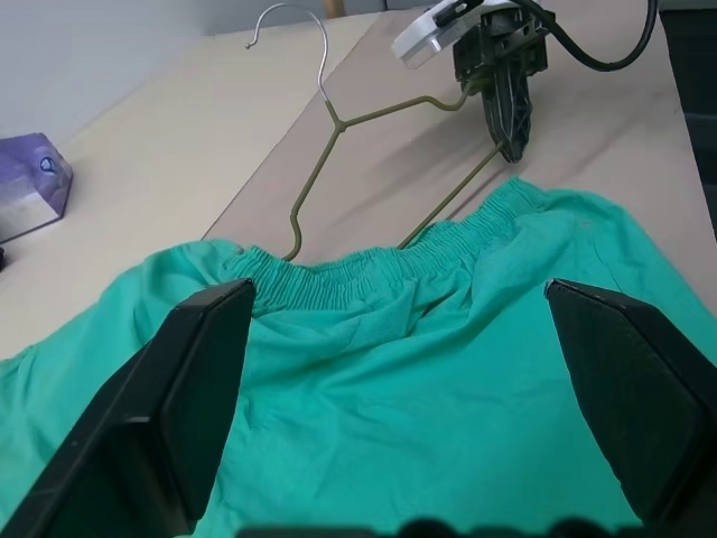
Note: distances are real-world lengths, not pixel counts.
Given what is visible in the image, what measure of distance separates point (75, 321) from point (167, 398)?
32.0 centimetres

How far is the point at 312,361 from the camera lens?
24.7cm

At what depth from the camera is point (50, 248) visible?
0.440 meters

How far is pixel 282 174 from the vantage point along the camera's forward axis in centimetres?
41.8

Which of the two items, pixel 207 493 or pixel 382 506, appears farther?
pixel 382 506

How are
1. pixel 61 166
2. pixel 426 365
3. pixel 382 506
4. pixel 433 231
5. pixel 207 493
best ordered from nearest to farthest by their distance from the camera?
pixel 207 493, pixel 382 506, pixel 426 365, pixel 433 231, pixel 61 166

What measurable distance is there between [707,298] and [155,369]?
0.901 ft

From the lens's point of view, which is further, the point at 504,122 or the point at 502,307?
the point at 504,122

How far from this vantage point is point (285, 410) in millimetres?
237

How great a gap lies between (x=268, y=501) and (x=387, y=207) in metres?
0.221

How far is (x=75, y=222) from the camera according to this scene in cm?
46.3

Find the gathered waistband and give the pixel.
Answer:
(337, 280)

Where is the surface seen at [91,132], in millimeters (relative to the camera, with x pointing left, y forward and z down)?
(385, 635, -204)

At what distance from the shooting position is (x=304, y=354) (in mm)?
246

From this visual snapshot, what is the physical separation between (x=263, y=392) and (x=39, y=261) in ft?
1.068

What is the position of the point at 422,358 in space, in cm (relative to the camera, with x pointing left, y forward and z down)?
(-3.7, 24.3, 4.8)

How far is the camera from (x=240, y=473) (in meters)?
0.217

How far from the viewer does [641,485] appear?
70mm
